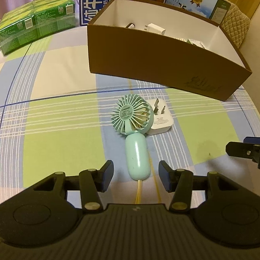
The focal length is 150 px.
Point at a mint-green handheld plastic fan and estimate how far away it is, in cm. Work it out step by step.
Location: (135, 136)
Edge pixels: (129, 174), (133, 94)
Span in the image = sqrt((133 - 129)**2 + (174 - 94)**2) = 80 px
Real span ~ 11.9 cm
Depth = focal length * real span / span in the image = 150 * 11.9 / 80 = 22.3 cm
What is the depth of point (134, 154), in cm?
20.8
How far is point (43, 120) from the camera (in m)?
0.237
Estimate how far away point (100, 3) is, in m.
0.330
